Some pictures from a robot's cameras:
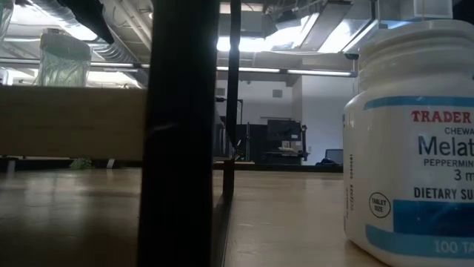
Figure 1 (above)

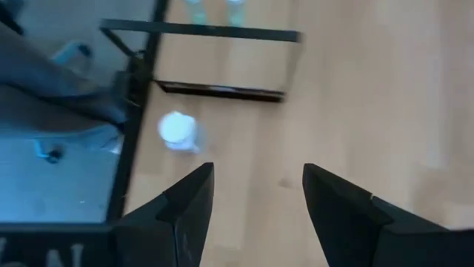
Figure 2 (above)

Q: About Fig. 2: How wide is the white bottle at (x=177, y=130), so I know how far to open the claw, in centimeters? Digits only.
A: 5.2
